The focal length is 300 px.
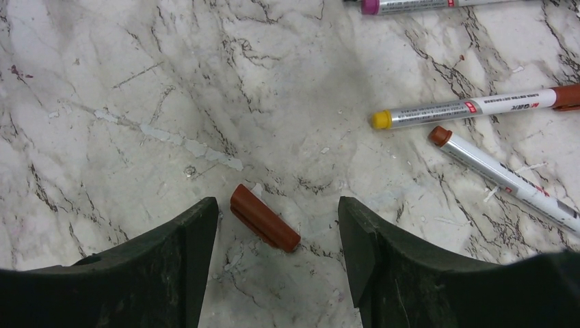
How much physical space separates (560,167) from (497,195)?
1.60 inches

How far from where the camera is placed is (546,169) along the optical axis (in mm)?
164

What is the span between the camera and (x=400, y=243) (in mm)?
85

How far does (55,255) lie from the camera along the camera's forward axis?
0.156 meters

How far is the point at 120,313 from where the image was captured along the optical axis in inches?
2.46

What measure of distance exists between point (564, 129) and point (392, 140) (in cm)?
9.9

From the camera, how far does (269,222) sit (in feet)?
0.496

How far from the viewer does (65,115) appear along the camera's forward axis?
16.6 cm

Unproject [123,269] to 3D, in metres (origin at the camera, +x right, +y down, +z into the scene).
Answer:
(-0.036, 0.022, 0.063)

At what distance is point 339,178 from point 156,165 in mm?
101

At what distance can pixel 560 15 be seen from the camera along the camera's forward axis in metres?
0.177

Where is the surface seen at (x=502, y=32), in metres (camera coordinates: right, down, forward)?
(0.126, -0.080, 0.175)

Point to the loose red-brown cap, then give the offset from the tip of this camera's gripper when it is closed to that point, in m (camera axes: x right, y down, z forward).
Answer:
(265, 226), offset (-0.007, 0.012, 0.002)

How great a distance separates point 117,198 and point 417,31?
19.6 centimetres

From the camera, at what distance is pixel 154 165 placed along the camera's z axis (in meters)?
0.163
